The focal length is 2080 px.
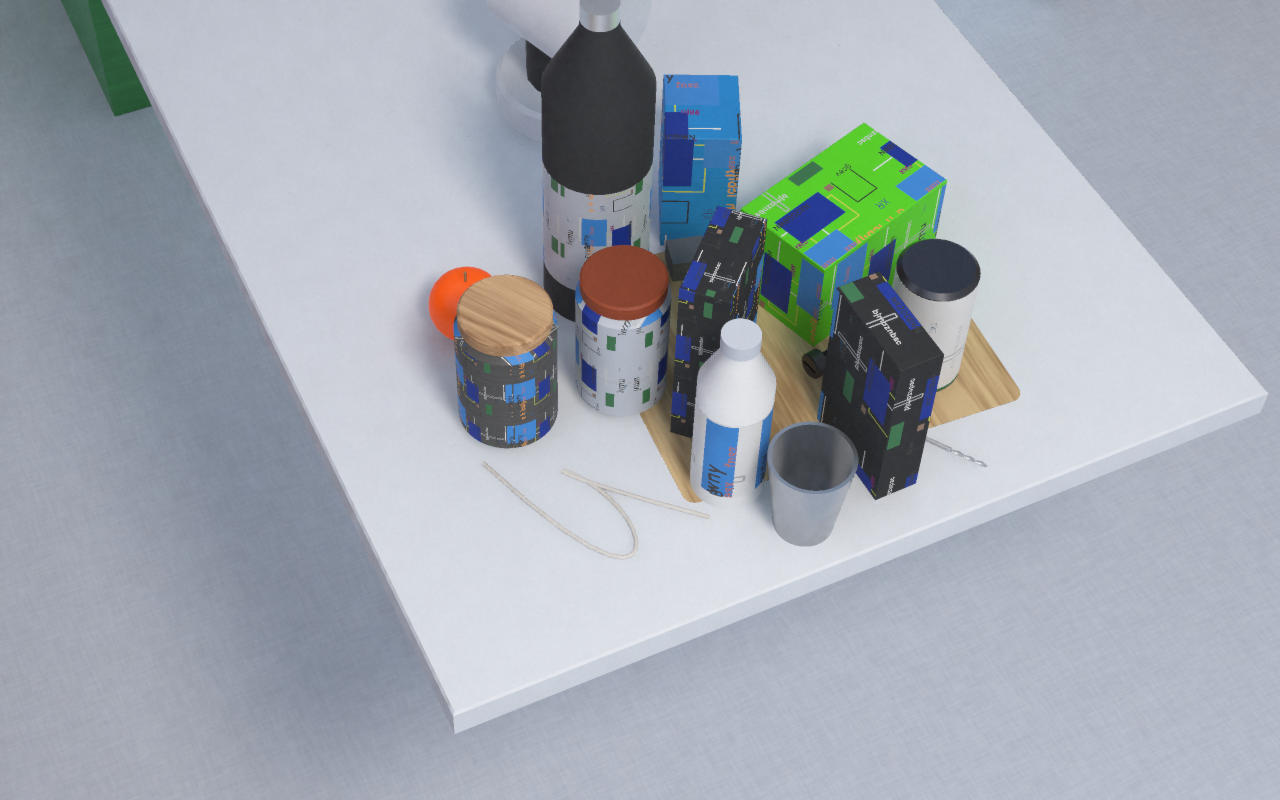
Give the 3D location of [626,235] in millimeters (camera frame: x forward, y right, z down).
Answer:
(1658, -11, -131)

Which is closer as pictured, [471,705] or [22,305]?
[471,705]

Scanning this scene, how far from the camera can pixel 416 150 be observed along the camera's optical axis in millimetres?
1858

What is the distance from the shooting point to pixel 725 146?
170.0 centimetres

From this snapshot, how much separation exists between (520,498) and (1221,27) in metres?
1.851

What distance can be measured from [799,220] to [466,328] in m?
0.302

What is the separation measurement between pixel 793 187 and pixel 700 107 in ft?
0.334

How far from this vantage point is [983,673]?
7.748 ft

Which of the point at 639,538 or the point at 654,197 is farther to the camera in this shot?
the point at 654,197

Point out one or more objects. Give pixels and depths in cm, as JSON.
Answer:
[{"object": "cup", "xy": [810, 469], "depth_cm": 160.2}]

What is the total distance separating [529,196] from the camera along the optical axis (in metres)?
1.826

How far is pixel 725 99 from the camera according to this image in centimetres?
172.3

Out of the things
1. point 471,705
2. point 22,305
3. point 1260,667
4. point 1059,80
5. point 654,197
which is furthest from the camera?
point 1059,80

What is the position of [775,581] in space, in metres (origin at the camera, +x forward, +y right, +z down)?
(1.578, 0.103, 0.138)

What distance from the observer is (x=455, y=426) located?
1.663m

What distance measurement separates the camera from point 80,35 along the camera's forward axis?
9.660 feet

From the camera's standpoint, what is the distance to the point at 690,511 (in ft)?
5.289

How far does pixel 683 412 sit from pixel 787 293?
0.487 ft
